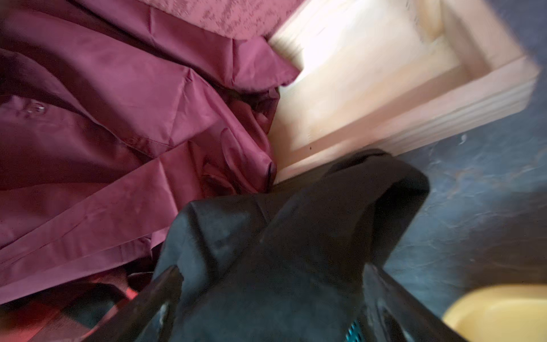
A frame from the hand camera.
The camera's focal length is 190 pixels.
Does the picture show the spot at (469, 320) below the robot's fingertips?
Yes.
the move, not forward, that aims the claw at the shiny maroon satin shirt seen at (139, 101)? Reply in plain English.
Slide 191 mm to the left and 43 mm up.
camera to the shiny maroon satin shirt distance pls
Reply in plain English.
276 mm or so.
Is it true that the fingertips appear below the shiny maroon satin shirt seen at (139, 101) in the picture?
Yes.
